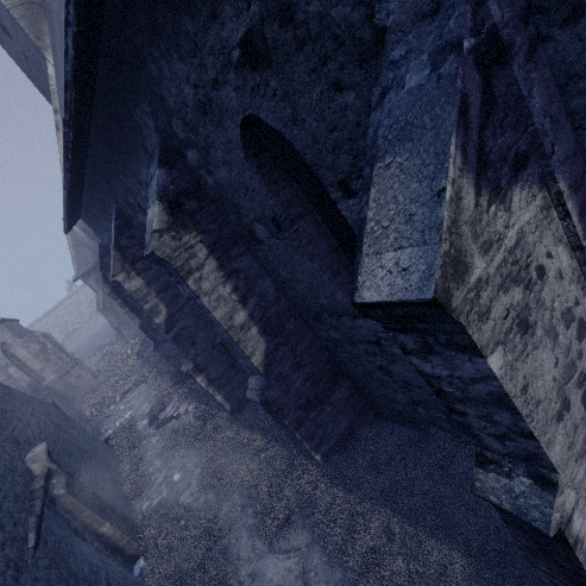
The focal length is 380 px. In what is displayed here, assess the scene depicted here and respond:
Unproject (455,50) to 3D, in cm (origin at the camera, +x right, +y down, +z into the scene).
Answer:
(85, -126, 210)

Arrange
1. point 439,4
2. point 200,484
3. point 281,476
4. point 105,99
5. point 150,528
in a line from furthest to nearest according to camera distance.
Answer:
point 200,484, point 150,528, point 281,476, point 105,99, point 439,4

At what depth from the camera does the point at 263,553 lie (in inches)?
245

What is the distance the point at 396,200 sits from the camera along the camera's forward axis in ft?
7.46

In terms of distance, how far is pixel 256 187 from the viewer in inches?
185

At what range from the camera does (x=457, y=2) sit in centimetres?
215

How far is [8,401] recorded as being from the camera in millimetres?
9960

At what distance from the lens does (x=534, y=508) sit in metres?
2.47

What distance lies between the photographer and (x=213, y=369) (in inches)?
394

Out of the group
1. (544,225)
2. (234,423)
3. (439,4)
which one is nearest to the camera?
(439,4)

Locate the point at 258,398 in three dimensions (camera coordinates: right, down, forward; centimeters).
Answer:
(-56, 174, 608)

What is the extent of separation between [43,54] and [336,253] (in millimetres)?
12882

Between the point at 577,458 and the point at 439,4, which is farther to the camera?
the point at 577,458

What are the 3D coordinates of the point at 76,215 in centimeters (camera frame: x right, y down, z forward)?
(-665, -231, 1198)

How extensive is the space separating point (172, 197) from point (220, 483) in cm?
617

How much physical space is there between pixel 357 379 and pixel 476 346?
15.5ft

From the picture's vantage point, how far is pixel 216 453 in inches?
363

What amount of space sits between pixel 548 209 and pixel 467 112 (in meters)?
0.93

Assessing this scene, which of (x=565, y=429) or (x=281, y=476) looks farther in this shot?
(x=281, y=476)

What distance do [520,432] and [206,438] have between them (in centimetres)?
972

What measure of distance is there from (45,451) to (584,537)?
30.8 ft

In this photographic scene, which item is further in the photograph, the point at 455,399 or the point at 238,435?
the point at 238,435

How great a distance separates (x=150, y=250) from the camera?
17.9 ft
